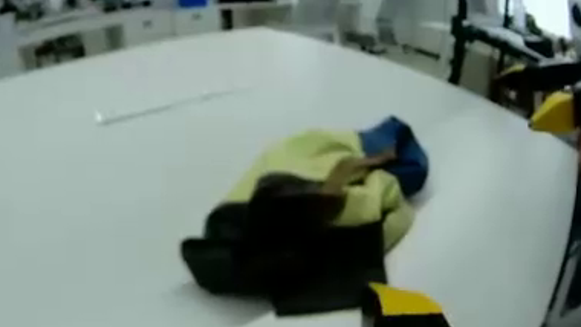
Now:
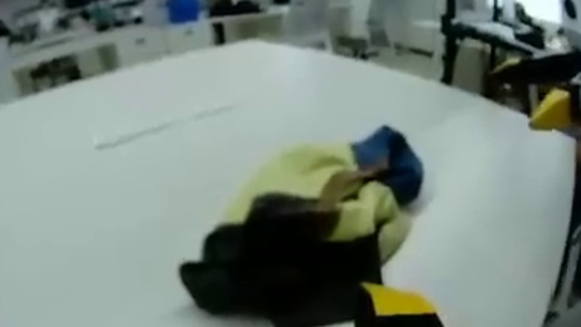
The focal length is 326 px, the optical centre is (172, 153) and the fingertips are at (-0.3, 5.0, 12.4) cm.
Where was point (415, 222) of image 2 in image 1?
[418, 214]
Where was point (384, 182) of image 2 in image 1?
[390, 171]
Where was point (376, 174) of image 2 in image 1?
[383, 163]
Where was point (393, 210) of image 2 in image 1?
[398, 199]
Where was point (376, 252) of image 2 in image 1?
[381, 240]
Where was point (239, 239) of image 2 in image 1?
[244, 218]
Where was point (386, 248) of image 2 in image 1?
[390, 237]
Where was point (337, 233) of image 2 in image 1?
[342, 217]
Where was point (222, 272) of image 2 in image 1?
[224, 251]
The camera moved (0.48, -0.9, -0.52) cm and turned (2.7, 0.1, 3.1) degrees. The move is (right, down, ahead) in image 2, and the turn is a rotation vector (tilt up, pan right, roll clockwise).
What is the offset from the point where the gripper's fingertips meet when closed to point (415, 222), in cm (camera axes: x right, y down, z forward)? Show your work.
Same point in image 1: (418, 214)
Lens distortion: too large to triangulate
Depth by eye ≈ 24.5 cm
Right of the camera ≈ 23.5 cm
Down from the camera ≈ 6.7 cm
Offset = (right, down, depth) - fingertips = (23.5, 6.7, 24.5) - (-0.3, 5.0, 12.4) = (23.8, 1.7, 12.1) cm
If I closed now, would that point be between the fingertips? no
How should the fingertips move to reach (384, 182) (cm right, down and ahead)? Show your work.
Same point in image 1: (390, 171)
Lens distortion: too large to triangulate
Depth by eye ≈ 25.4 cm
Right of the camera ≈ 19.7 cm
Down from the camera ≈ 2.7 cm
Offset = (right, down, depth) - fingertips = (19.7, 2.7, 25.4) - (-0.3, 5.0, 12.4) = (20.0, -2.3, 13.0) cm
If I closed now, would that point be between the fingertips? no
